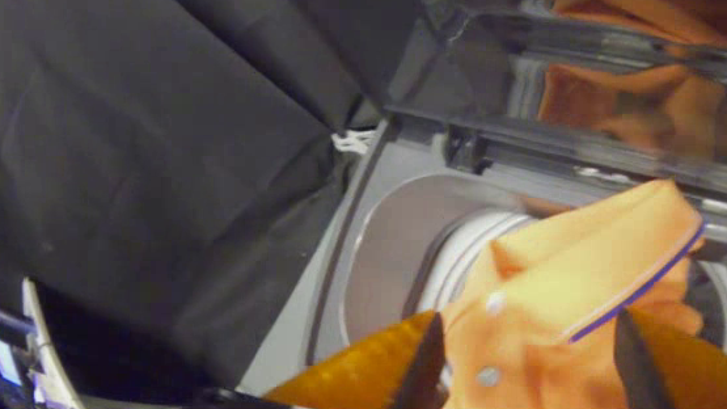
[request] How far is point (239,269) to point (341,165) in mm? Format: JSON
[reply] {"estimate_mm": 522}
[request] Which one is farther, camera-wise: point (376,147) or point (239,269)? Format: JSON
[reply] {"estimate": "point (239,269)"}
[request] From the camera, how far is the washing machine near (371,224) in mm? Format: JSON
[reply] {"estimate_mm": 288}
